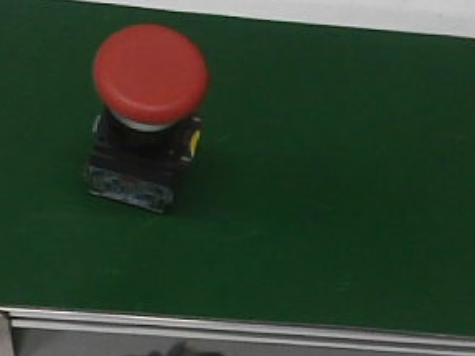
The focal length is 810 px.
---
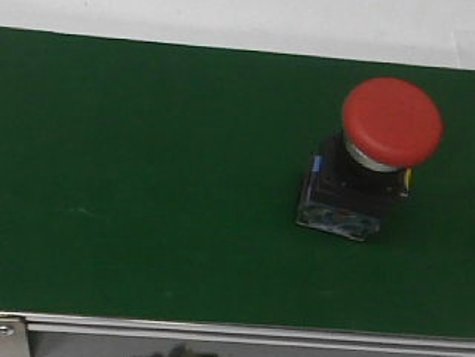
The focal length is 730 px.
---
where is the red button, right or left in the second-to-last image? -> Left.
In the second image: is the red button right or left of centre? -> Right.
